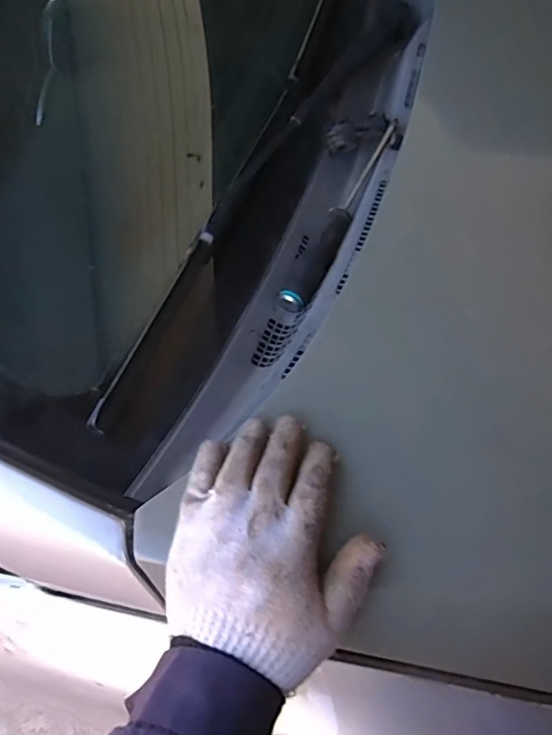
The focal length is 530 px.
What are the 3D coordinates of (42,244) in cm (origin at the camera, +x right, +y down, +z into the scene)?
(-62.1, -32.4, 137.9)

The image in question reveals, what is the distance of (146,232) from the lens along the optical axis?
1.381m

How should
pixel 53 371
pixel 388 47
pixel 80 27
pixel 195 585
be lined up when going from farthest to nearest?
pixel 80 27
pixel 53 371
pixel 388 47
pixel 195 585

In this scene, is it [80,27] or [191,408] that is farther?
[80,27]

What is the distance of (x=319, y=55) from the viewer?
0.662 meters

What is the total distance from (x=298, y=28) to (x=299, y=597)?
65.3cm

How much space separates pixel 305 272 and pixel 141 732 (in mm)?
382

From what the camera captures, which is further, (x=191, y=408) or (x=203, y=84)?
(x=203, y=84)

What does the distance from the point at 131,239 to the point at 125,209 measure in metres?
0.111

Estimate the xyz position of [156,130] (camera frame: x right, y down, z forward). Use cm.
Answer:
(-34.1, -67.0, 150.0)

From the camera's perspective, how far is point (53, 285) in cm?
139.7

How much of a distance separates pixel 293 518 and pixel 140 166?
136.7 cm

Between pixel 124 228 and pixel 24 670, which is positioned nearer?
pixel 24 670

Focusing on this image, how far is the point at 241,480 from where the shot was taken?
34.8 centimetres

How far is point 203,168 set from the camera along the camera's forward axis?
52.98 inches

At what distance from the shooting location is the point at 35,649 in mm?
430

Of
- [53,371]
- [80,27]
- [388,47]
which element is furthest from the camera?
[80,27]

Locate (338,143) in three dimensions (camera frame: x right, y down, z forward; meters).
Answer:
(0.068, -0.243, 0.584)

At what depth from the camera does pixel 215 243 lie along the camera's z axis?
481mm

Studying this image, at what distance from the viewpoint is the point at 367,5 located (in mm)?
783

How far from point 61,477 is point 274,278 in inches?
10.23

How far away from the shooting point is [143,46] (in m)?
1.572

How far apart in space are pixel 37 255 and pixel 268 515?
1.271 meters
